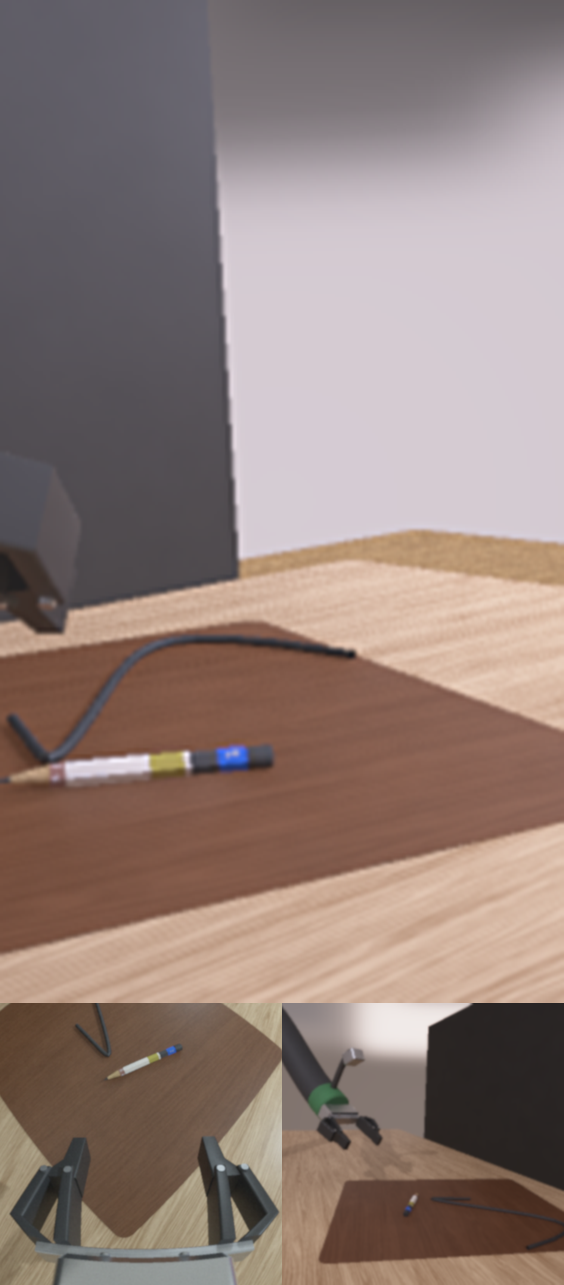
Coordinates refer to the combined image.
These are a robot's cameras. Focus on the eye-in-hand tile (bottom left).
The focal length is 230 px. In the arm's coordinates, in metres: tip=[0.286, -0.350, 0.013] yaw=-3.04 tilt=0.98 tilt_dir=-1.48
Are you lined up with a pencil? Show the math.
Pencil: pixel (145, 1061)
Where the gripper would land if lowered straight down: (142, 1166)
Error right in the picture ≈ 0.005 m
Error up in the picture ≈ 0.126 m
Picture right, in the arm's axes = (cos(yaw), sin(yaw)) = (cos(-3.04), sin(-3.04)) = (-0.995, -0.101)
Picture up, in the arm's axes = (-sin(yaw), cos(yaw)) = (0.101, -0.995)
Move = error right × picture right + error up × picture up = 0.005 × (-0.995, -0.101) + 0.126 × (0.101, -0.995) = (0.008, -0.126) m
Target = tip + move = (0.286, -0.350) + (0.008, -0.126) = (0.294, -0.476) m
Length of the move = √(0.008² + (-0.126)²) = 0.126 m
Lined up (within 0.02 m)? 0.126 ≥ 0.02, so no
